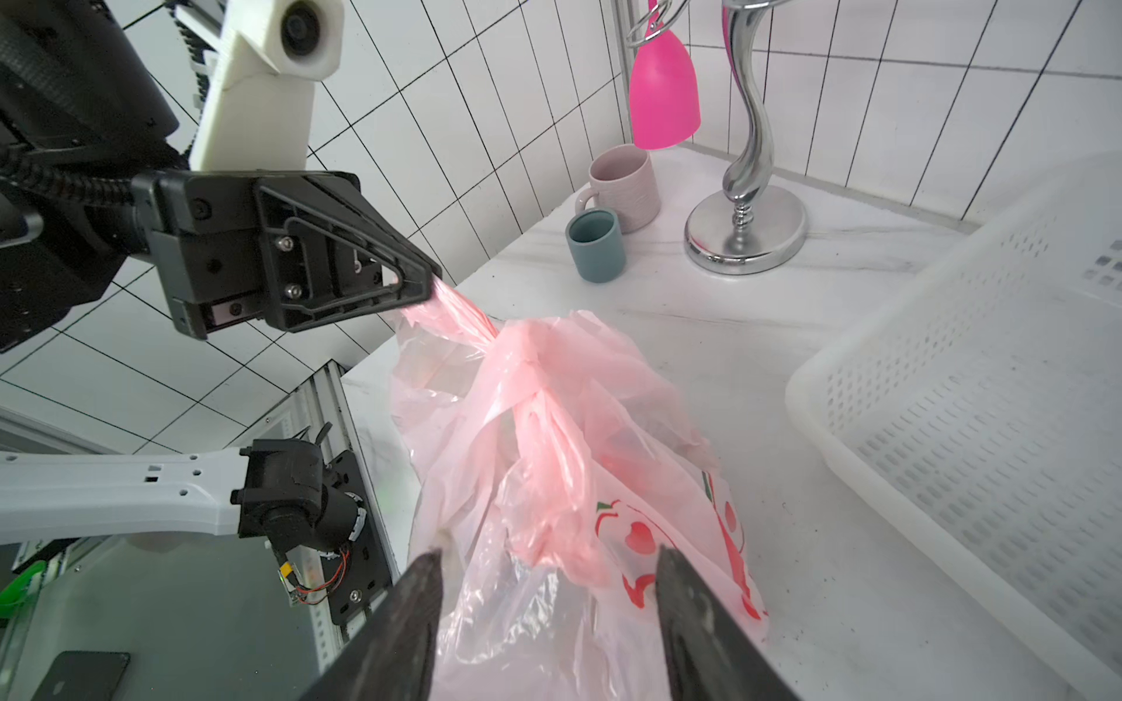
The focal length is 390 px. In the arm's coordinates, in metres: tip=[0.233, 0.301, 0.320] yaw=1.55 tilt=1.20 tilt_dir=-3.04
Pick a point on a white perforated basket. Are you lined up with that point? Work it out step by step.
White perforated basket: pixel (956, 407)
Spot straight below the gripper: (659, 675)
Gap right in the picture ≈ 0.281 m
Gap up in the picture ≈ 0.166 m
Picture right, in the arm's axes = (cos(yaw), sin(yaw)) = (cos(1.55), sin(1.55)) = (0.021, 1.000)
Picture up, in the arm's axes = (-sin(yaw), cos(yaw)) = (-1.000, 0.021)
Move = gap right * picture right + gap up * picture up = 0.281 * (0.021, 1.000) + 0.166 * (-1.000, 0.021) = (-0.160, 0.284) m
Goal = tip + move = (0.233, 0.301) + (-0.160, 0.284) = (0.073, 0.585) m
Length of the move = sqrt((-0.160)^2 + 0.284^2) = 0.326 m
Lined up (within 0.02 m)? 0.326 >= 0.02, so no
